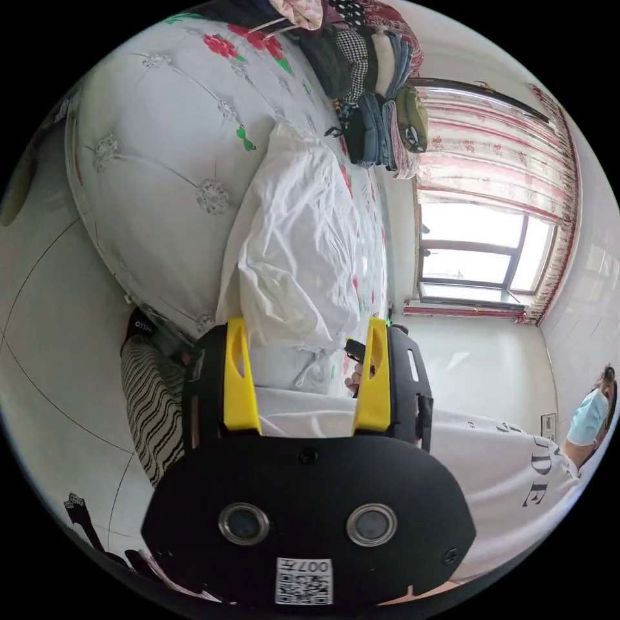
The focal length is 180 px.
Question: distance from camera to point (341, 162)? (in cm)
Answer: Roughly 45.7 cm.

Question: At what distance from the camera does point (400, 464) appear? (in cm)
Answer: Roughly 4.2 cm.

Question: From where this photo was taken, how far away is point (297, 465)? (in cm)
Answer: Roughly 4.3 cm.

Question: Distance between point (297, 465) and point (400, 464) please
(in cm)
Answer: Roughly 3.2 cm.

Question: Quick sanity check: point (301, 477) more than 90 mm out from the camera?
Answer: No.

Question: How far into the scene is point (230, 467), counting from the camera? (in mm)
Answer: Roughly 40 mm.

